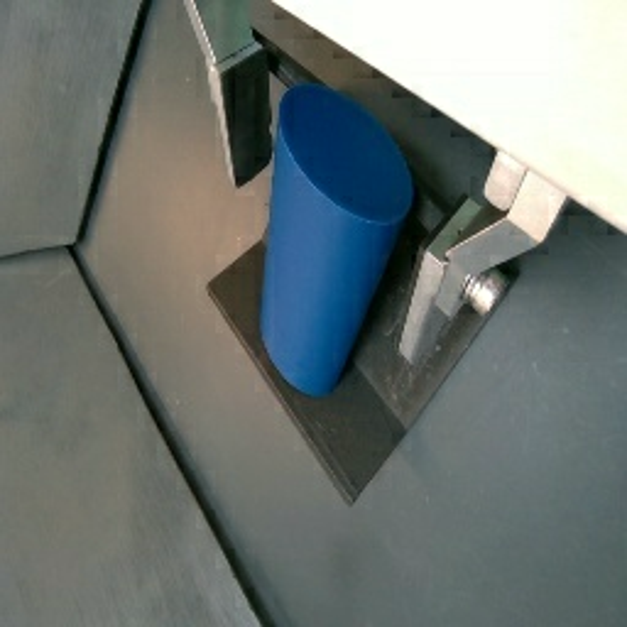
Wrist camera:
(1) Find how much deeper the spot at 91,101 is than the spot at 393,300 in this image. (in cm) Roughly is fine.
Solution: 11
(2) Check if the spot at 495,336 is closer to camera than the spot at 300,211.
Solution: Nope.
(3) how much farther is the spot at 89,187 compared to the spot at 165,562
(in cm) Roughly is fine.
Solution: 7
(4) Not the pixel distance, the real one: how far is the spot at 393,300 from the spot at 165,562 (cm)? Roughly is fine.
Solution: 21
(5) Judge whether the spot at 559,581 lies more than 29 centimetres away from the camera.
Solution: Nope.
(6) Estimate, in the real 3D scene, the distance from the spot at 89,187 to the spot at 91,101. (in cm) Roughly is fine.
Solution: 6
